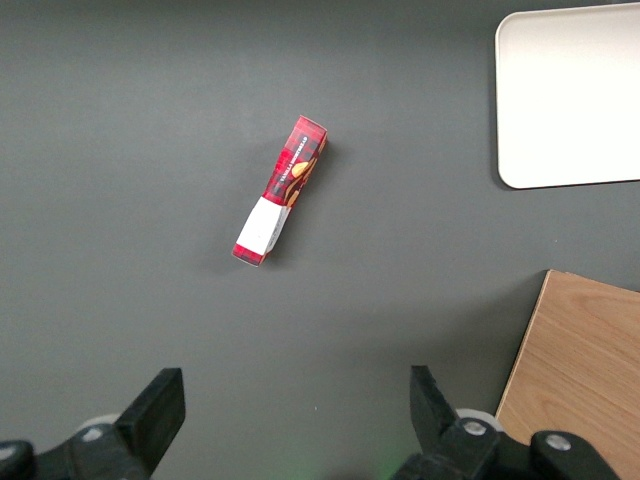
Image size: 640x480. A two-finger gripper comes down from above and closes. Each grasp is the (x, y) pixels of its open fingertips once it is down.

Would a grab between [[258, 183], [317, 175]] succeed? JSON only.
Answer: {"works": true}

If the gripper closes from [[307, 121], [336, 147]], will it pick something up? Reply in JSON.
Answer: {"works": false, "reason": "finger_hits_object"}

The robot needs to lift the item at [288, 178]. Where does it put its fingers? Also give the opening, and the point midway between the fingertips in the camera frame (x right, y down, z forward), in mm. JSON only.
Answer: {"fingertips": [[261, 183], [295, 200]], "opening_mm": 53, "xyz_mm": [-61, -73, 537]}

